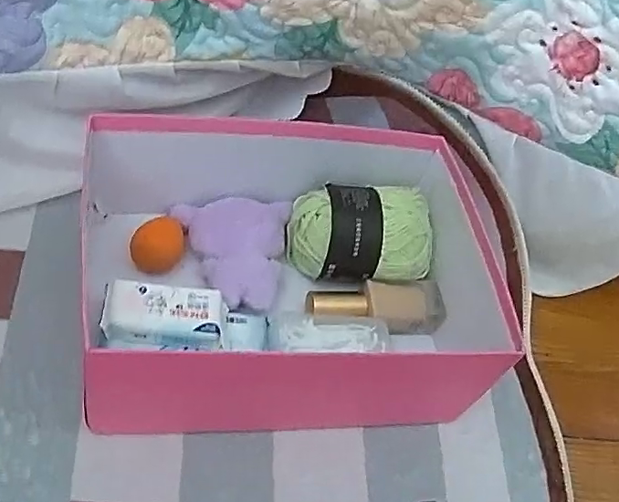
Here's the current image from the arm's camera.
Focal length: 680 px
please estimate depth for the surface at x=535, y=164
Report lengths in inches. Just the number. 21.7
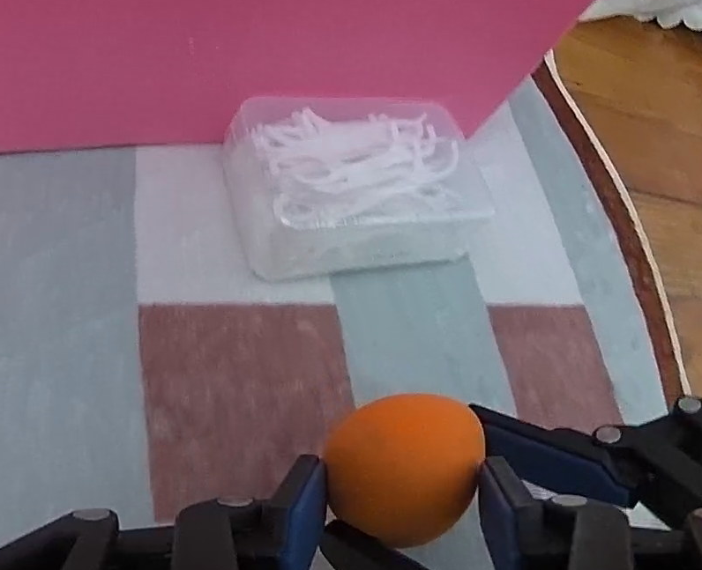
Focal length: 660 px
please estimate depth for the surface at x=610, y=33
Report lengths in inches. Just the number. 17.6
